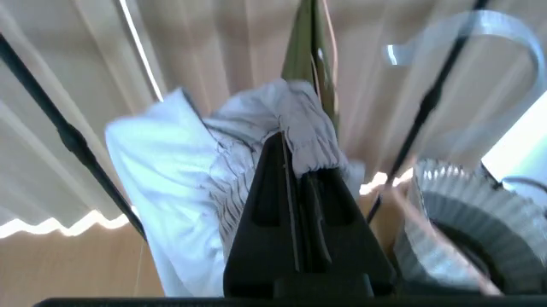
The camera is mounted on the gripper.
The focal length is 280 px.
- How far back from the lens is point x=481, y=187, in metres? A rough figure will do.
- 0.85 m
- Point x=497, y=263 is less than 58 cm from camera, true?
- no
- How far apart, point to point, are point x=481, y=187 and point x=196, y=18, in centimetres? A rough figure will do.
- 94 cm
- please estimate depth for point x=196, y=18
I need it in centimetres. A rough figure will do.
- 56 cm
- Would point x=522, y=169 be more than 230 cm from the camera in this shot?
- no
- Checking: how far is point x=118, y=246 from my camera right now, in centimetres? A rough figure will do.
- 114 cm
